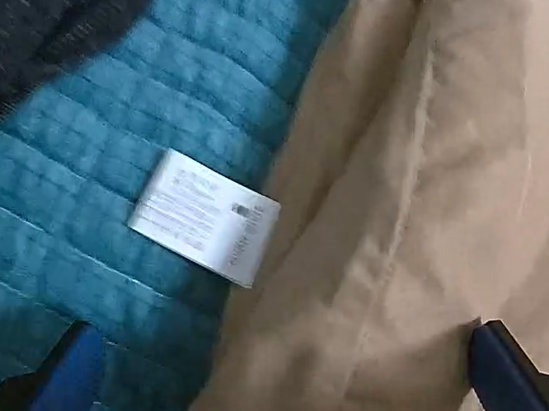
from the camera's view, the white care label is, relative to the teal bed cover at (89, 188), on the right.
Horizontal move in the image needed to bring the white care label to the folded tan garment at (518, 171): right.
